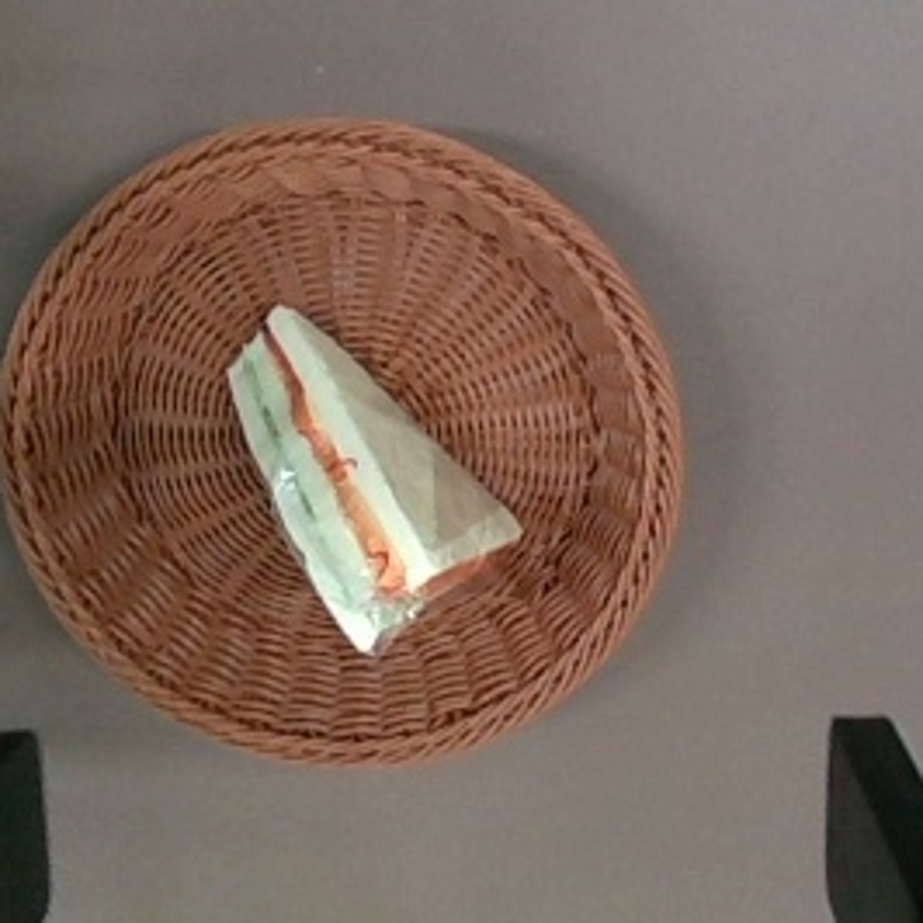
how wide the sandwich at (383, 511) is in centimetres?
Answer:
6.9
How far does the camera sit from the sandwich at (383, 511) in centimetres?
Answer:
52.6
